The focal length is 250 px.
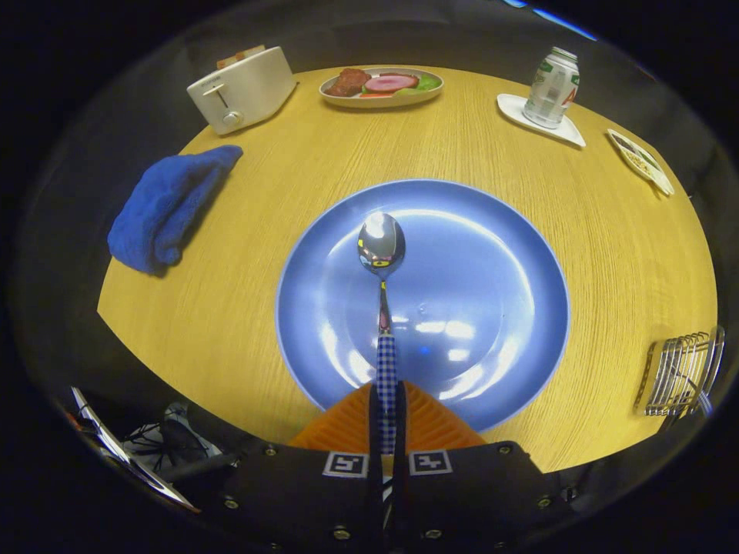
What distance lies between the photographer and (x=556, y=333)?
0.14 m

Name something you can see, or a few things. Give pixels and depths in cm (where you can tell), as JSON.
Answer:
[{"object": "blue towel", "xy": [169, 206]}, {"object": "blue plate", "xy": [476, 308], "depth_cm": 17.1}, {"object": "wire cutlery holder", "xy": [682, 373]}]

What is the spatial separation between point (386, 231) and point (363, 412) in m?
0.14

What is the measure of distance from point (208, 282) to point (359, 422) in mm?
213

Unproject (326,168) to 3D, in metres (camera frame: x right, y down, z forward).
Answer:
(-0.048, -0.135, 0.248)

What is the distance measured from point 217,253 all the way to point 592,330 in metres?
0.37

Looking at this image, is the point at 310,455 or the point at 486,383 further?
the point at 486,383

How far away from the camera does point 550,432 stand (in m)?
0.13

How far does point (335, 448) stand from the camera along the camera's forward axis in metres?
0.07

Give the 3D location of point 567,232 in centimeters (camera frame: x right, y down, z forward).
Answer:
(19.1, -5.3, 18.7)

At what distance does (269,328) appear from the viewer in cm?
19.3

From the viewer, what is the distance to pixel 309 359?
0.17 m

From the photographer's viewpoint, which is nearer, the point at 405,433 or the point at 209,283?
the point at 405,433

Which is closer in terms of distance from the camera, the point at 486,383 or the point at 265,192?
the point at 486,383

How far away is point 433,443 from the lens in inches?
2.92

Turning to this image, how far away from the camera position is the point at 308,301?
0.18 meters

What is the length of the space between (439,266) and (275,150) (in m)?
0.27

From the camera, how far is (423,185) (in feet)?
0.63
